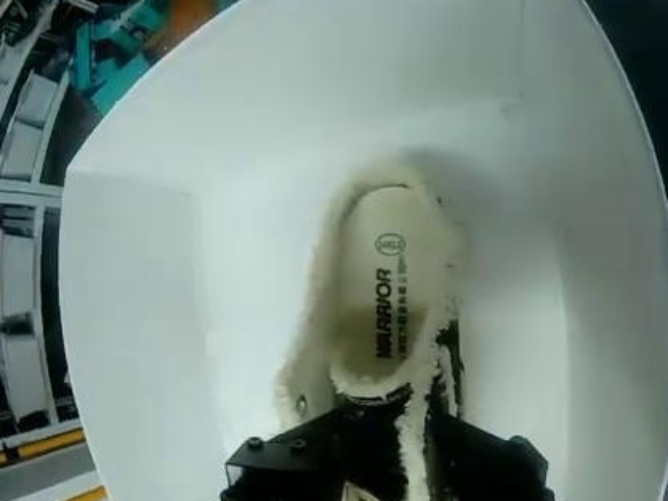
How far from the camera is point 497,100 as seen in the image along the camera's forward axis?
180mm

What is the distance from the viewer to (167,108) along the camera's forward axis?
0.537 feet

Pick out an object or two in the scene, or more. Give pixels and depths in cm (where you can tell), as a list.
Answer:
- shoe [398,362]
- pale insole [394,272]: 17.8 cm
- white box [566,216]: 16.5 cm

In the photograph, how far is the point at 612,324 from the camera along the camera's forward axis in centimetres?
14.5

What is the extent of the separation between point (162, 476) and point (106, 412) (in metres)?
0.073

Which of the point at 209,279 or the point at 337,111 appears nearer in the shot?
the point at 337,111

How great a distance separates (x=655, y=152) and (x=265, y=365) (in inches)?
12.80

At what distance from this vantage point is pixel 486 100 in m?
0.181

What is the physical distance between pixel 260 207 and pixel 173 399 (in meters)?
0.176

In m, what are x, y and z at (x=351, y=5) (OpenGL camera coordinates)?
(0.003, 0.099, -0.110)

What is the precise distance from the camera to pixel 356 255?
0.186 meters

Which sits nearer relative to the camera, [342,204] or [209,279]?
[342,204]

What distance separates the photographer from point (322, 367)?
14.3 cm

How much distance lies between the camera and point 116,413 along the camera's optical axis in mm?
192

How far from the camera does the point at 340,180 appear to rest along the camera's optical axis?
0.235m

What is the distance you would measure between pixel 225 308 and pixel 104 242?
0.389 feet

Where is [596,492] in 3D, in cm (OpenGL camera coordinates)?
(17.1, -15.9, -12.9)
